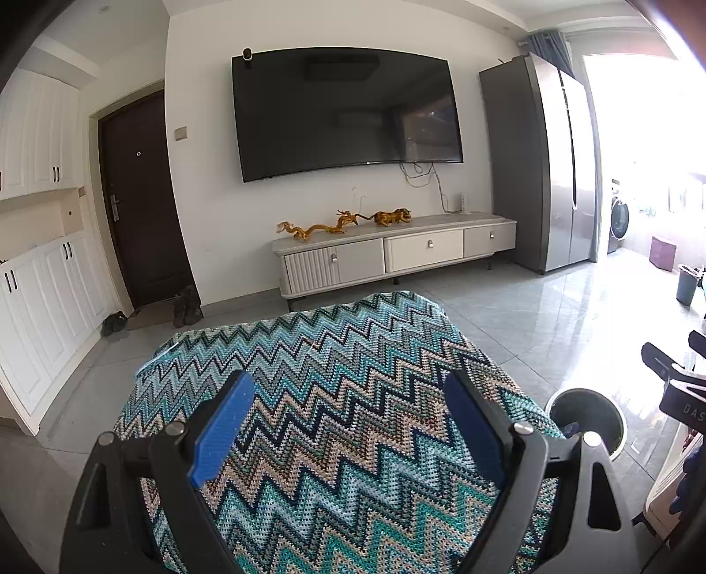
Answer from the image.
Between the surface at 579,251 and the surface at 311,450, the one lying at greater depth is the surface at 579,251.
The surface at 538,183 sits 4.9 ft from the camera.
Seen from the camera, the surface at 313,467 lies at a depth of 0.8 ft.
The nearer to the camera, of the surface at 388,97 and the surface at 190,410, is the surface at 190,410.
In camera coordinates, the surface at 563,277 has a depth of 5.3 ft.
